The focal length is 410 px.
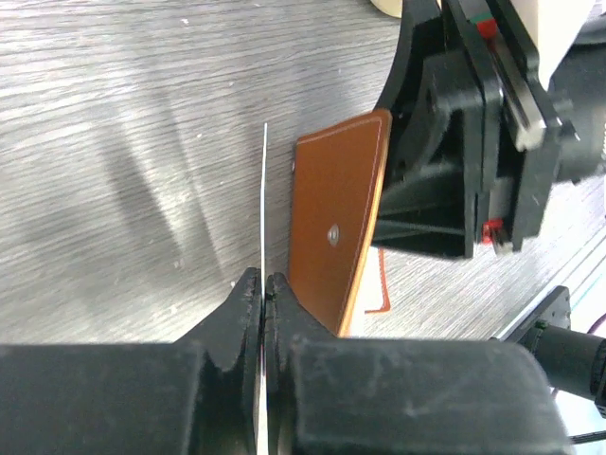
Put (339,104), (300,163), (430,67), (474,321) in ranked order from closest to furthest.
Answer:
(430,67)
(300,163)
(339,104)
(474,321)

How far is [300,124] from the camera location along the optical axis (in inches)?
9.38

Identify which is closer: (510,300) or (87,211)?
(87,211)

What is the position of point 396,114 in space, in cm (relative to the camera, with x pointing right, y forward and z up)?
(3.9, 17.7, 4.8)

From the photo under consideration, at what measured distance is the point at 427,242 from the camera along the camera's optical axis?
0.204 metres

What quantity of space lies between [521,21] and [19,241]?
188mm

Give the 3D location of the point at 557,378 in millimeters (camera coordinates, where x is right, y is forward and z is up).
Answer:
(250, 422, -149)

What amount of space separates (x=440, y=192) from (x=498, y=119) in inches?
2.16

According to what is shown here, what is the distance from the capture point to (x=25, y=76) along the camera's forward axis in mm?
147

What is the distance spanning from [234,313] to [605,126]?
0.134 meters

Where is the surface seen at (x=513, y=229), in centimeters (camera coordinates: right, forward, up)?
(8.4, 17.0, -0.1)

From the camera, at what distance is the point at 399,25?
0.289 m

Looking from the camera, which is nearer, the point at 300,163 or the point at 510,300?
the point at 300,163

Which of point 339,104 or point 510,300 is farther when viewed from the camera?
point 510,300

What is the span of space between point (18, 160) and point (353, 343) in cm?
16.4

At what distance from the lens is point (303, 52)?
0.774 ft

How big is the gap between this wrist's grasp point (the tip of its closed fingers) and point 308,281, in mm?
61

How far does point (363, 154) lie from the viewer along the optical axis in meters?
0.175

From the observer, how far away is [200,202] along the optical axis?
199mm

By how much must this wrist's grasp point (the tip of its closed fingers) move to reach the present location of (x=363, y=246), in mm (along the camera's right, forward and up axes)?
(39, 17, 11)

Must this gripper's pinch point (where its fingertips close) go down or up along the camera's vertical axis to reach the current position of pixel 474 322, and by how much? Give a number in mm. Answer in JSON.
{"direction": "down", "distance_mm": 69}

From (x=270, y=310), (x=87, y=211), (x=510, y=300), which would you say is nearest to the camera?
(x=270, y=310)

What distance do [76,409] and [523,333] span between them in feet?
1.605

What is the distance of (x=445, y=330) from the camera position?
0.358 meters

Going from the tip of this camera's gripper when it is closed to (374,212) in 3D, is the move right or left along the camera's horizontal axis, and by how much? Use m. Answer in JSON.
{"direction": "right", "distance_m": 0.043}

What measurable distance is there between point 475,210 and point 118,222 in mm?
151

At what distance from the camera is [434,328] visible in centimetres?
34.6
